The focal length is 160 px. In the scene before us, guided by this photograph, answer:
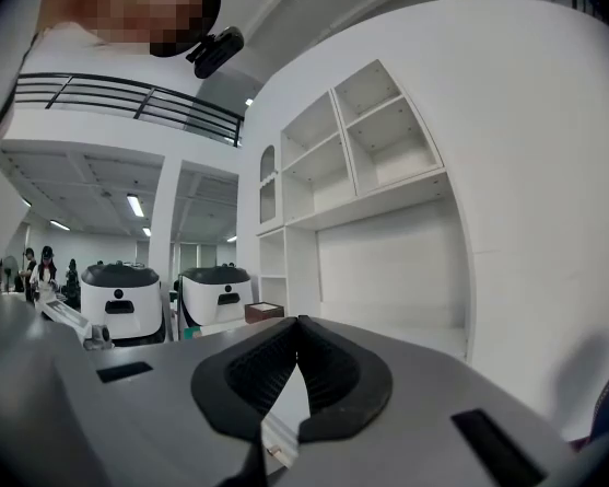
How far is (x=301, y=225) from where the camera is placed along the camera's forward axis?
2.710 feet

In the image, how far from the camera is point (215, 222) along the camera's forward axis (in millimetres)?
4326

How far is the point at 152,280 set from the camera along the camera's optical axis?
775 mm

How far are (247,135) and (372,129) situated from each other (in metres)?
2.04

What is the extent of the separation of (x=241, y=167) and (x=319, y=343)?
2.32m

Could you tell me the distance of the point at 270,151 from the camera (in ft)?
3.10

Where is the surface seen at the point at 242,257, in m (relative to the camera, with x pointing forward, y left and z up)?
(1.727, 0.678, -0.159)

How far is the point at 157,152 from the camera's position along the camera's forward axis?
4.326ft

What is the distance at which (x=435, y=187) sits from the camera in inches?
16.86

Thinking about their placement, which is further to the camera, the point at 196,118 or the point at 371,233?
the point at 196,118

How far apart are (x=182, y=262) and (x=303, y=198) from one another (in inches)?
242.88

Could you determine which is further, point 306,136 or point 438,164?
point 306,136

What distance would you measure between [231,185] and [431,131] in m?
2.85

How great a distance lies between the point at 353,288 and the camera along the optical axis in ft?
2.56

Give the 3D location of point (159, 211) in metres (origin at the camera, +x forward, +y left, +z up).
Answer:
(1.338, 1.494, 0.311)

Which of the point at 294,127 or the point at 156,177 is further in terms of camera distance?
the point at 156,177

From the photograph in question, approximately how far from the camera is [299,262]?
2.716ft
